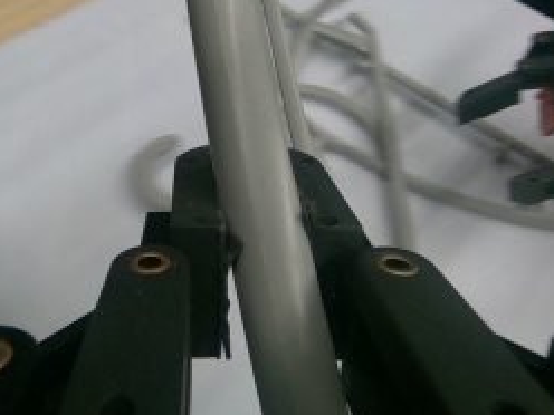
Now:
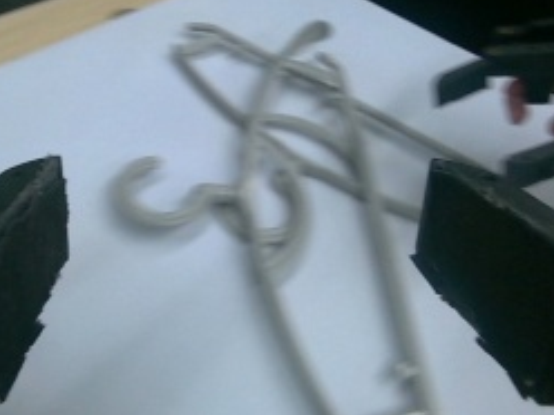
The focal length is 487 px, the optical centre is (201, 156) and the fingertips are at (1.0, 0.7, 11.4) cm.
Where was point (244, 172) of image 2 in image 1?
[264, 152]
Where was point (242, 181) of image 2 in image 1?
[261, 161]
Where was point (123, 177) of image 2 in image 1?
[143, 157]
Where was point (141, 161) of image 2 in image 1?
[161, 141]
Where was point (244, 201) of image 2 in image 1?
[261, 183]
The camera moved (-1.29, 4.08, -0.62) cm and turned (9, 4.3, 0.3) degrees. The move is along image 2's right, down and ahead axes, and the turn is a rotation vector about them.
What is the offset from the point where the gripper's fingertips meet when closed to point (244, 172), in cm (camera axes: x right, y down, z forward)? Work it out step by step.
Match in image 1: (264, 152)
Lens distortion: small
Corrected for the turn = (264, 152) rotated by (-9, -4.3, -0.3) degrees = (228, 229)
Parallax in y = 229 - 172 = 57 px
Pixels from centre = 229 - 156 = 73 px
Depth = (focal length * move down - pixels from centre * move ahead) / parallax = (487 * 4.08 - 73 * (-0.62)) / 57 = (1986.96 - (-45.26)) / 57 = 2032.22 / 57 = 35.7 cm
Right of the camera = (x - centre x) * depth / focal length = (244 - 201) * 35.7 / 487 = 3.2 cm
Down from the camera = (y - centre y) * depth / focal length = (172 - 156) * 35.7 / 487 = 1.2 cm
From the fingertips = (right, down, depth) - fingertips = (3.2, 1.2, 35.7) - (1.0, 0.7, 11.4) = (2.2, 0.5, 24.3) cm
Would the fingertips close on that exact spot? no
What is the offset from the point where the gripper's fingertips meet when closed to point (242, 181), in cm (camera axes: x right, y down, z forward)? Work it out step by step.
Match in image 1: (261, 161)
Lens distortion: small
Corrected for the turn = (261, 161) rotated by (-9, -4.3, -0.3) degrees = (225, 238)
Parallax in y = 238 - 181 = 57 px
Pixels from centre = 238 - 156 = 82 px
Depth = (focal length * move down - pixels from centre * move ahead) / parallax = (487 * 4.08 - 82 * (-0.62)) / 57 = (1986.96 - (-50.84)) / 57 = 2037.8 / 57 = 35.8 cm
Right of the camera = (x - centre x) * depth / focal length = (242 - 201) * 35.8 / 487 = 3.0 cm
Down from the camera = (y - centre y) * depth / focal length = (181 - 156) * 35.8 / 487 = 1.8 cm
From the fingertips = (right, down, depth) - fingertips = (3.0, 1.8, 35.8) - (1.0, 0.7, 11.4) = (2.0, 1.1, 24.4) cm
Would the fingertips close on that exact spot? no
